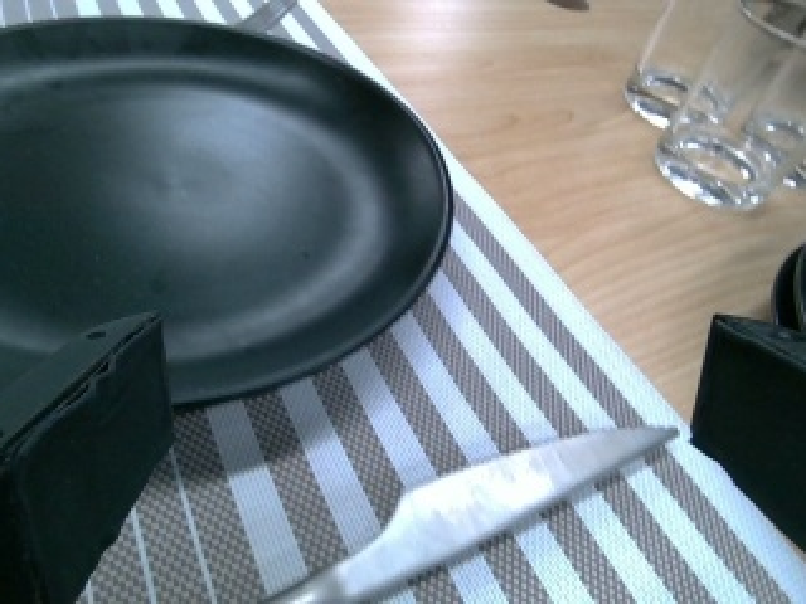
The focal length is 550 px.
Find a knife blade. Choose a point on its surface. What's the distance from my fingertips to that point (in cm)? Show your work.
Where the fingertips would meet: at (428, 337), depth ≈ 11.4 cm
Knife blade: at (479, 502), depth ≈ 15.4 cm
Forward = object depth − fingertip depth = 15.4 − 11.4 = 4.0 cm
Right of the fingertips ≈ 1.8 cm
Down from the fingertips ≈ 4.9 cm
Distance = √(forward² + right² + down²) = √(4.0² + 1.8² + 4.9²) = 6.6 cm
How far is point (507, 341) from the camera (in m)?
0.203
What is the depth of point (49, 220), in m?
0.191
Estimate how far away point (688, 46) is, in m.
0.314
